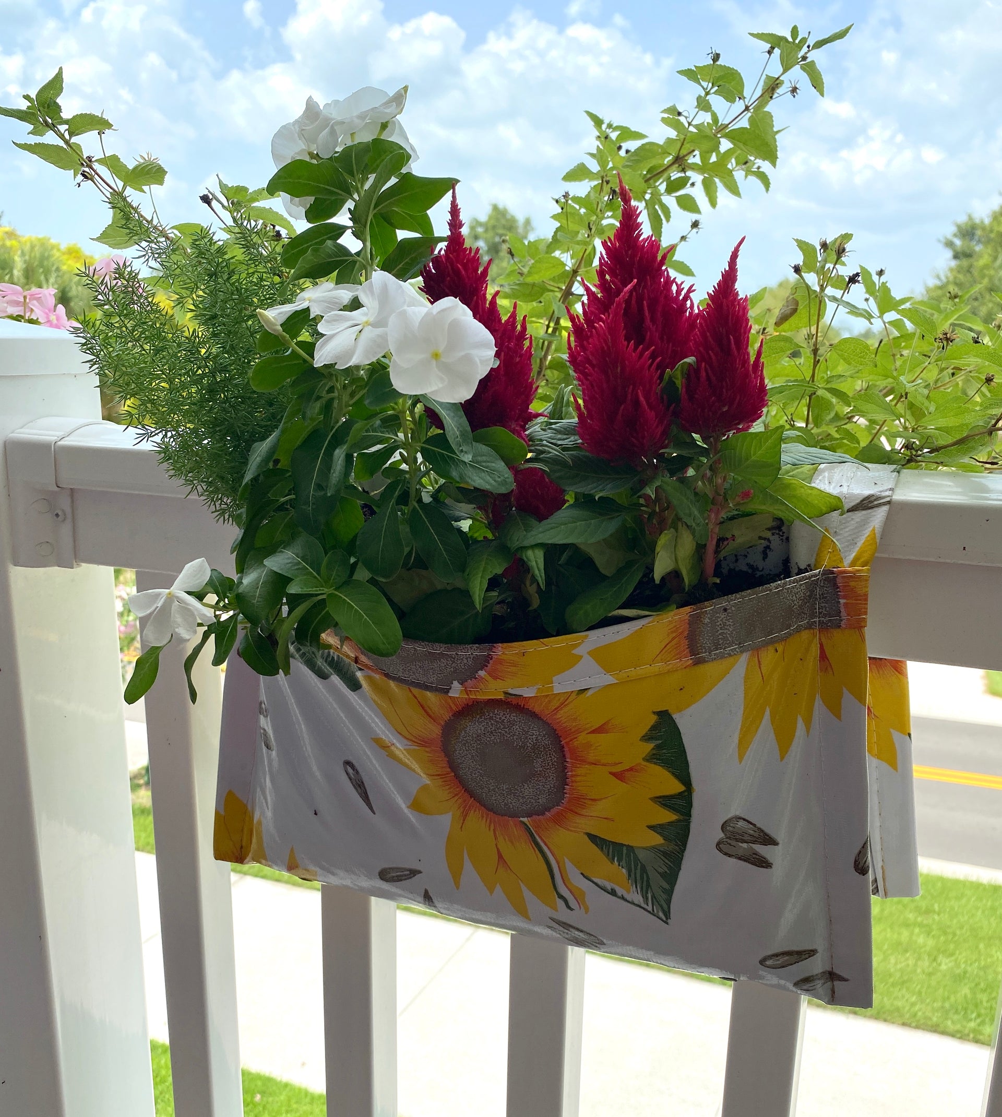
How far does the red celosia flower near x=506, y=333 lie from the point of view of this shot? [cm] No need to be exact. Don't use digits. Fifty-six centimetres
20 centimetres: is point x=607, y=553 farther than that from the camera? Yes
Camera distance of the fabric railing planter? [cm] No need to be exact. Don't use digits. Sixty-three centimetres
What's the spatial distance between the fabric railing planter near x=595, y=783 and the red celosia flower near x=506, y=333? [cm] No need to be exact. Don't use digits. Twenty-three centimetres
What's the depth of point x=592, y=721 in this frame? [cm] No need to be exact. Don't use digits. Sixty-one centimetres
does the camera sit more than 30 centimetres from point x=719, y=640 Yes
